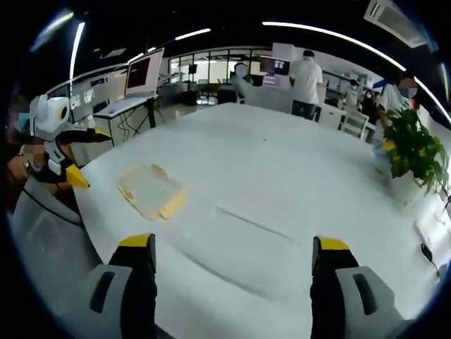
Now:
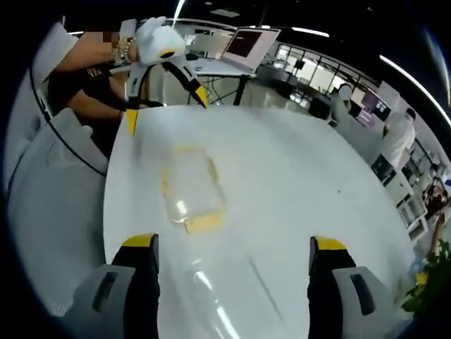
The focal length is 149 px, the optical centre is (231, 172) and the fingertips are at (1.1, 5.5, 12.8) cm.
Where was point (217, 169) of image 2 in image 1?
[164, 169]
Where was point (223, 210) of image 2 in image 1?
[184, 191]
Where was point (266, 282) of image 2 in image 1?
[247, 218]
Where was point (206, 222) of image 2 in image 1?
[175, 204]
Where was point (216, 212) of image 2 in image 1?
[178, 195]
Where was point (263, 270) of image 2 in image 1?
[238, 212]
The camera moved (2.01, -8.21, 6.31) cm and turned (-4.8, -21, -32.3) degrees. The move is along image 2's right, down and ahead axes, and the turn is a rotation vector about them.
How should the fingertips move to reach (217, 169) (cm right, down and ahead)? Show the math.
Match in image 1: (164, 169)
Lens distortion: too large to triangulate
Depth by eye ≈ 31.5 cm
Right of the camera = (x - centre x) × depth / focal length = (217 - 231) × 31.5 / 149 = -3.0 cm
Down from the camera = (y - centre y) × depth / focal length = (169 - 172) × 31.5 / 149 = -0.6 cm
From the fingertips = (right, down, depth) - fingertips = (-3.0, -0.6, 31.5) - (1.1, 5.5, 12.8) = (-4.1, -6.1, 18.7) cm
Between the fingers? no
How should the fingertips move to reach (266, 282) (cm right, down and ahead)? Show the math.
Match in image 1: (247, 218)
Lens distortion: too large to triangulate
Depth by eye ≈ 18.1 cm
Right of the camera ≈ 5.3 cm
Down from the camera ≈ 17.1 cm
From the fingertips = (right, down, depth) - fingertips = (5.3, 17.1, 18.1) - (1.1, 5.5, 12.8) = (4.2, 11.6, 5.3) cm
Between the fingers? no
